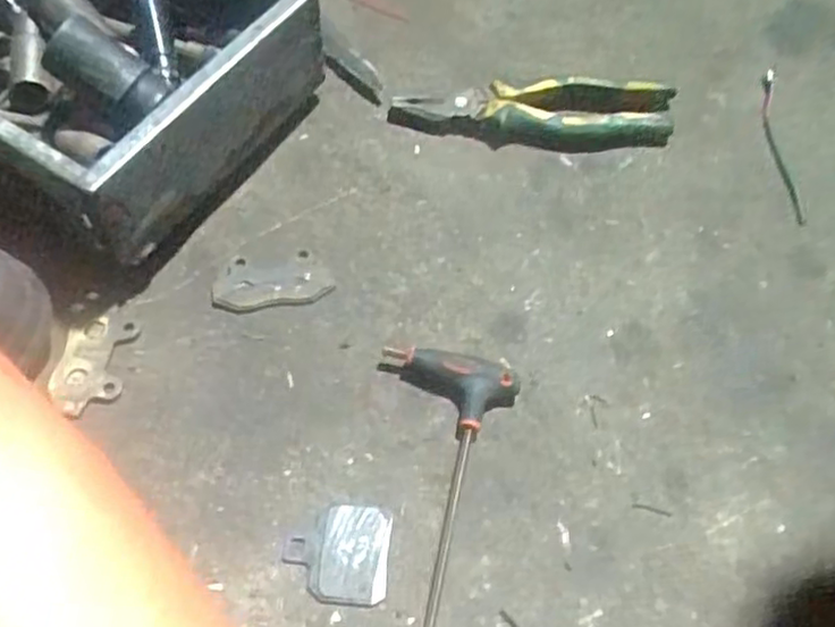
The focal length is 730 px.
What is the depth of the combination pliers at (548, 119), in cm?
52.2
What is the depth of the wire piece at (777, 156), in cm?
52.6
